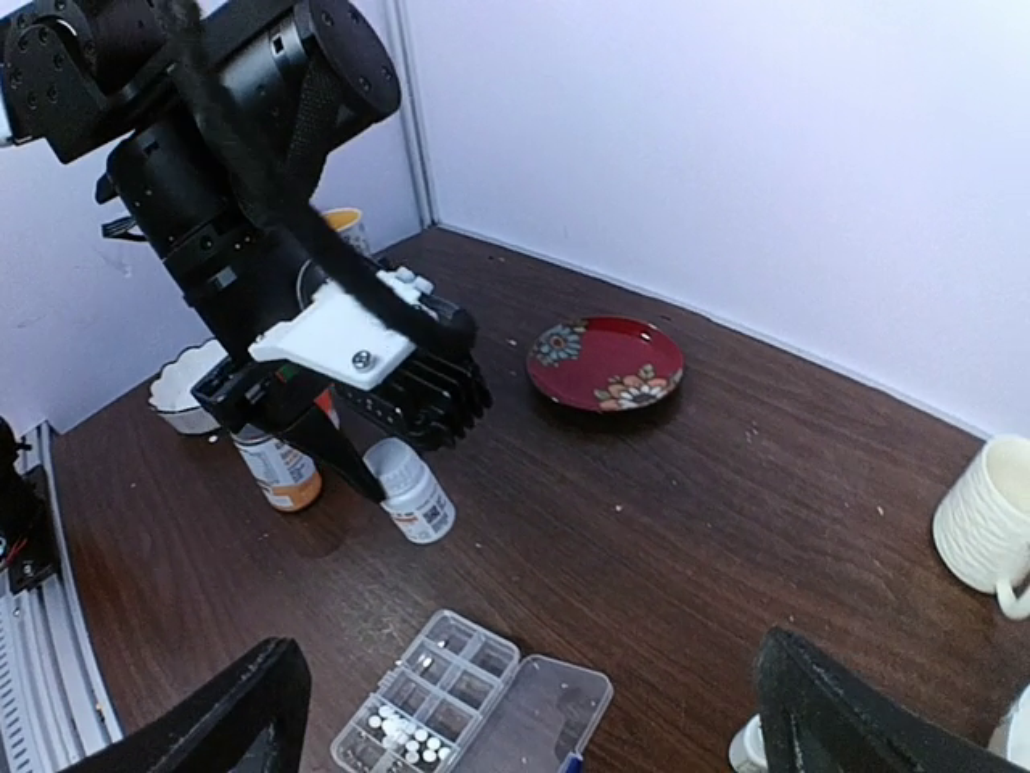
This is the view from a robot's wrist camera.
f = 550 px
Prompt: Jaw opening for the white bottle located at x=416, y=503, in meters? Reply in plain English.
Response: roughly 0.031 m

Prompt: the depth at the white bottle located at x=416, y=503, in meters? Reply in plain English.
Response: Depth: 0.275 m.

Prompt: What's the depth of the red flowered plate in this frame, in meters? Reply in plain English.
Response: 0.556 m, roughly.

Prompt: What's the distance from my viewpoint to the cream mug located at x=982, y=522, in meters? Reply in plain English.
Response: About 0.289 m from the camera.

